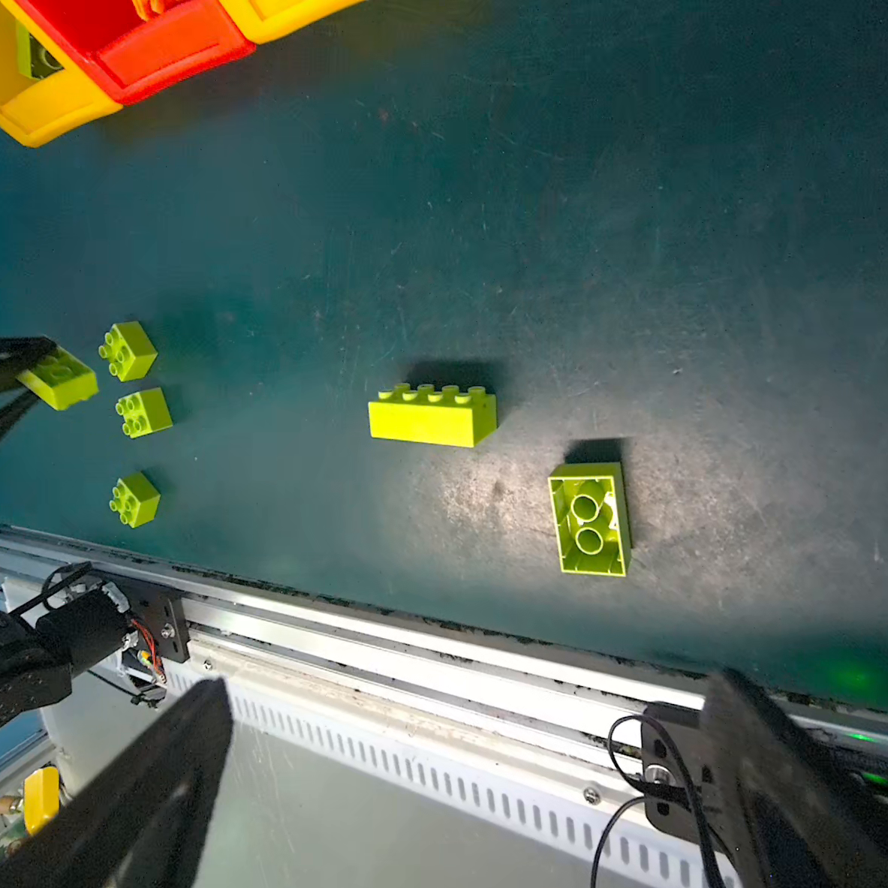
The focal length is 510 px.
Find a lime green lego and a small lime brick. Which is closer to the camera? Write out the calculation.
Lime green lego: pixel (588, 486), depth ≈ 24.4 cm
Small lime brick: pixel (127, 348), depth ≈ 39.1 cm
Compare the depths: 24.4 < 39.1
Closer: lime green lego
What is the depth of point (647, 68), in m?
0.211
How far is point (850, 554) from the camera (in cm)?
21.6
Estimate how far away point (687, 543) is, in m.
0.246
